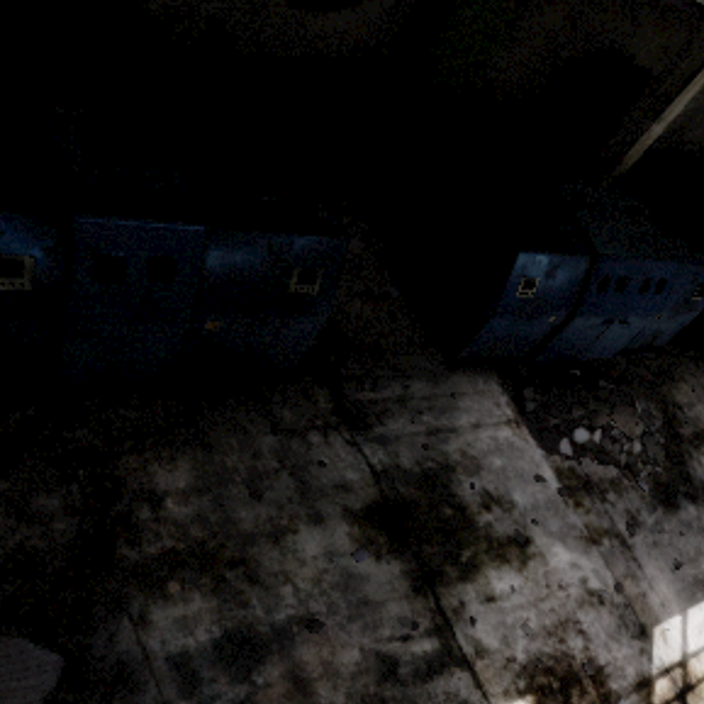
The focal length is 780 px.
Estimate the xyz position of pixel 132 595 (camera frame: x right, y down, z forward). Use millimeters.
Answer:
(-1739, 2011, 6339)

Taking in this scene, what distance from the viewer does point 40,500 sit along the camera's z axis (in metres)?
6.55

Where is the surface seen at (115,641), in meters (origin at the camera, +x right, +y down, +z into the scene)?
(-1.80, 2.28, 6.04)

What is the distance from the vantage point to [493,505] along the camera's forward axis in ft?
29.2

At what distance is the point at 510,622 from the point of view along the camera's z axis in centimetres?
787

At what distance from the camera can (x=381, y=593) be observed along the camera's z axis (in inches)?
291

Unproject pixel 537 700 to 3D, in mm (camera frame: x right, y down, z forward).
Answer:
(1882, 3589, 7362)

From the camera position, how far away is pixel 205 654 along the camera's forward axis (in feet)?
20.6

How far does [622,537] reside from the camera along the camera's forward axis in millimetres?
9615

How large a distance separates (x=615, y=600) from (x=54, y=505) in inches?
245

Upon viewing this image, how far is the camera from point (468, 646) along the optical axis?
24.4ft

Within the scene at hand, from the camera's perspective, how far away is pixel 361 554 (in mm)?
7550

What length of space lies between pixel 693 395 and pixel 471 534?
6.51 m

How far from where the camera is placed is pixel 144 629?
6194 millimetres
